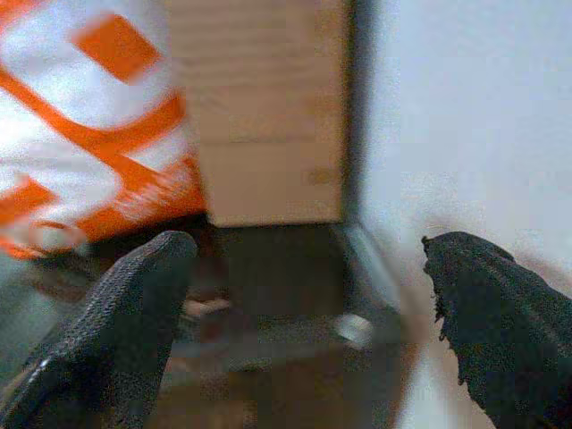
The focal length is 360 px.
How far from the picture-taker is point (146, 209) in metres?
0.439

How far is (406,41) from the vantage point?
0.294 m

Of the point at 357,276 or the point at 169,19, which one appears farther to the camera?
the point at 357,276

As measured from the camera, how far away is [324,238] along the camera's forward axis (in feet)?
1.468

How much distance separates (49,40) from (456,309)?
0.384 meters

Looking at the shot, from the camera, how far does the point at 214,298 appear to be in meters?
0.377

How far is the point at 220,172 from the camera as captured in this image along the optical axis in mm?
425

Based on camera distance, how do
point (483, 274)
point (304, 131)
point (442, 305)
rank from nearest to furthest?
point (483, 274) < point (442, 305) < point (304, 131)

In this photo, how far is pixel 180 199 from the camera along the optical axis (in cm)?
44.9

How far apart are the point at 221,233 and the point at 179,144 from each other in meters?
0.121

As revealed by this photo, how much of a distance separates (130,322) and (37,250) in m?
0.455

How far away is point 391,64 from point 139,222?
337mm

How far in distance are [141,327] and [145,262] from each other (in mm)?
13

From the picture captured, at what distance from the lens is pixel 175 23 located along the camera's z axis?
332 mm

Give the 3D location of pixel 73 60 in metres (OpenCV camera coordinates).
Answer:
(-0.194, -0.138, 0.334)

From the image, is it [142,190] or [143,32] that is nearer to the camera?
[143,32]

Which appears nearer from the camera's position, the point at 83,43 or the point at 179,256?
the point at 179,256

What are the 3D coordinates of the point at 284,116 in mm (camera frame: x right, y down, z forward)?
(0, -98, 382)

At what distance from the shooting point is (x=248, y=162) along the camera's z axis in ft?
1.362

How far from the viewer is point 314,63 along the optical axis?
13.82 inches

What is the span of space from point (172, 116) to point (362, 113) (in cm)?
20.9

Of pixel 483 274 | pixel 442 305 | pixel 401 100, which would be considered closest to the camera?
pixel 483 274

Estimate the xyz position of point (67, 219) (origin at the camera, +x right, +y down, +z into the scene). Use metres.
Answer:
(-0.250, 0.011, 0.417)
